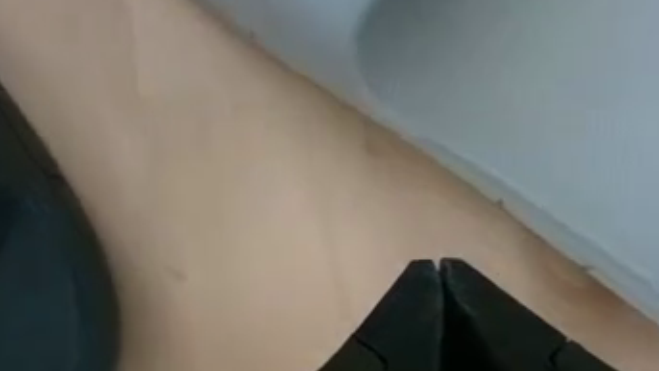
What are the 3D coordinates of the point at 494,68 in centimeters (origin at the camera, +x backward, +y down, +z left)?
(-17.2, -3.3, -4.6)

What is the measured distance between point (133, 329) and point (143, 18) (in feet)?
0.288

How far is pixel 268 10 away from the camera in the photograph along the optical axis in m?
0.144

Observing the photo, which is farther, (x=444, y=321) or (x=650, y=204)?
(x=650, y=204)

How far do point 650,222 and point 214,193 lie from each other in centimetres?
11.8

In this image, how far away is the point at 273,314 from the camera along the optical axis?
0.164 meters

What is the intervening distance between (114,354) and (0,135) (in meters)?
0.060

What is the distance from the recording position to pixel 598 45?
0.172 metres

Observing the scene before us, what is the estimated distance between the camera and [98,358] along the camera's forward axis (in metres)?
0.152

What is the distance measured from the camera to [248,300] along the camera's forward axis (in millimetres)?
165

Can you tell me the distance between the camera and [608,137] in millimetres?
167

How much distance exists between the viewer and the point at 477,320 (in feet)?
0.253

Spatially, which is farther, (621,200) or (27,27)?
(27,27)

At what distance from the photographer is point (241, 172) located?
17.2 cm

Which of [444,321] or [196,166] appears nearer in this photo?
[444,321]

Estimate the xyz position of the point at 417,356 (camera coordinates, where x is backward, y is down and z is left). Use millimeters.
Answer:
(-69, 19, -10)

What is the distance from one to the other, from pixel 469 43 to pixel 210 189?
83 millimetres
